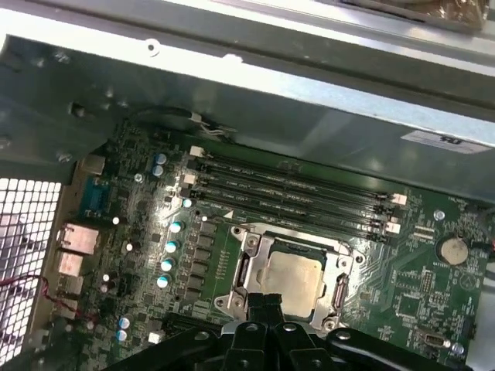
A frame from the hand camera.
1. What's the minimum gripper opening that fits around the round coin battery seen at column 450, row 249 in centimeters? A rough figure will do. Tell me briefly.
roughly 2 cm
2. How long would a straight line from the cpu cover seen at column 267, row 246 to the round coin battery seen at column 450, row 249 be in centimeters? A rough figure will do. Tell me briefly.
Roughly 14 cm in a straight line.
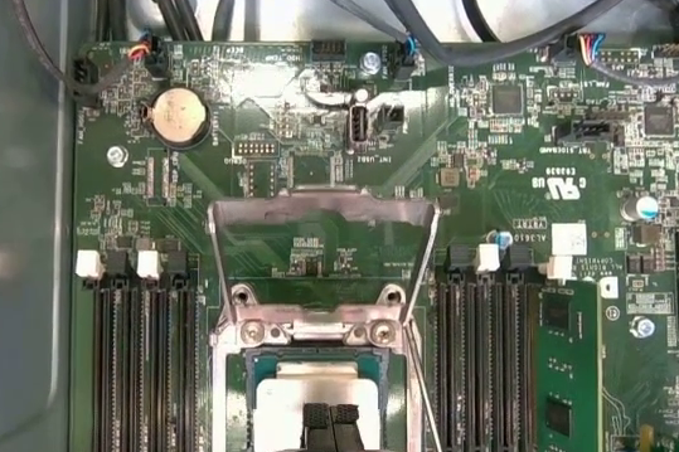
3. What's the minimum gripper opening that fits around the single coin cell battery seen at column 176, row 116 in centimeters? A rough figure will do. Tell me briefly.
roughly 2 cm
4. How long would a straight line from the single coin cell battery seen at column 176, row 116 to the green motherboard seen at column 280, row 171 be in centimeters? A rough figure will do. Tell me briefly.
Roughly 4 cm in a straight line.
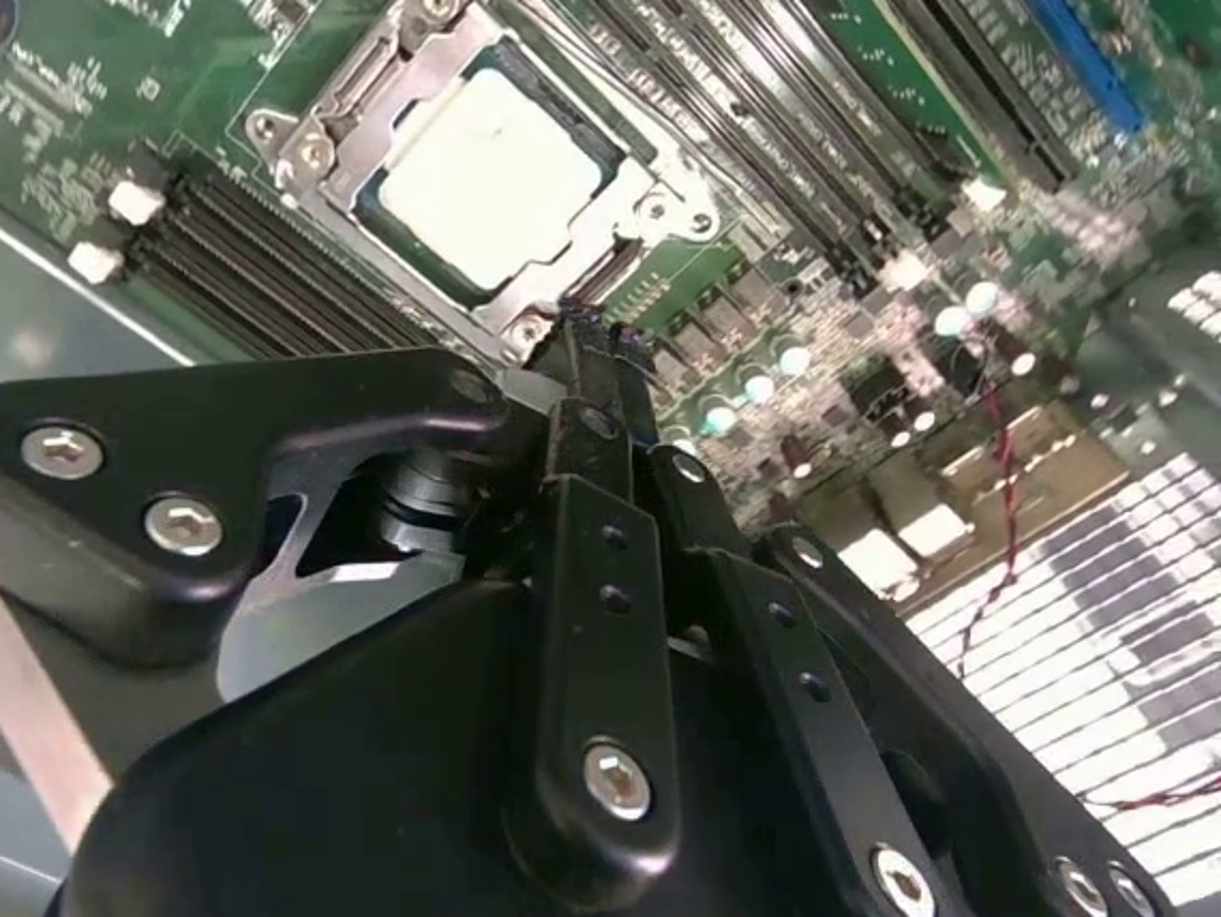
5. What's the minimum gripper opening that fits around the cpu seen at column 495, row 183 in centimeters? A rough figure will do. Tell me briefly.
roughly 4 cm
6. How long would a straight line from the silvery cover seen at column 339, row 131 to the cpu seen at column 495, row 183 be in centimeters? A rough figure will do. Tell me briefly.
Roughly 4 cm in a straight line.
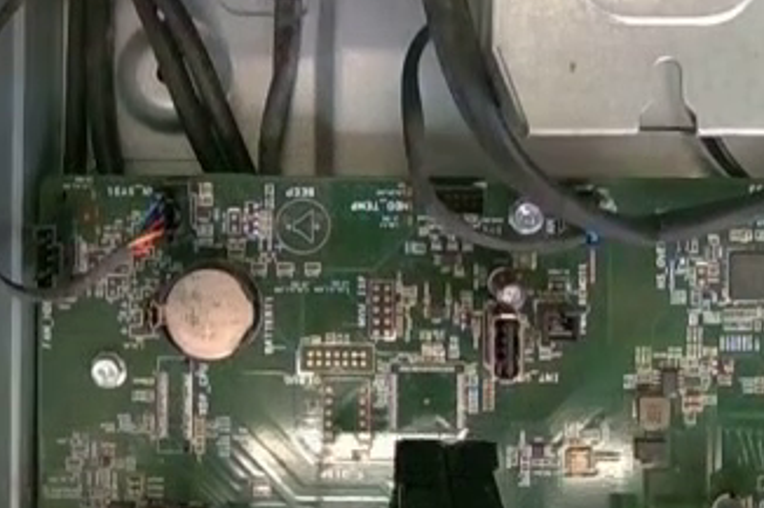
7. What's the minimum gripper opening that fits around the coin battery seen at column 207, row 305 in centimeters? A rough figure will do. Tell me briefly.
roughly 2 cm
